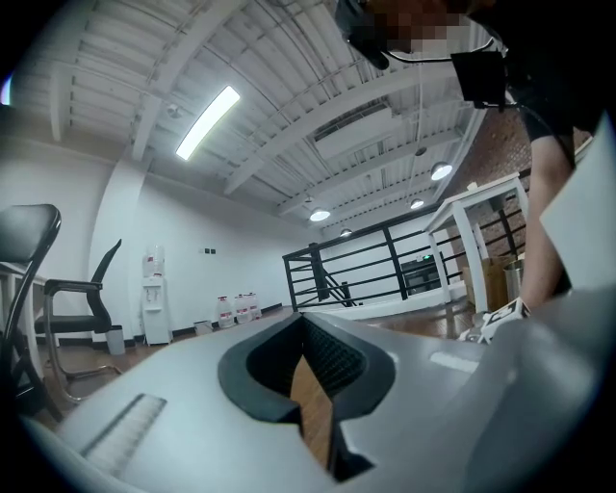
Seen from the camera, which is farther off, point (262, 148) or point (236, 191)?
Point (236, 191).
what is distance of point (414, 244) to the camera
About 462 cm.
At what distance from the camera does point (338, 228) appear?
About 603 cm.
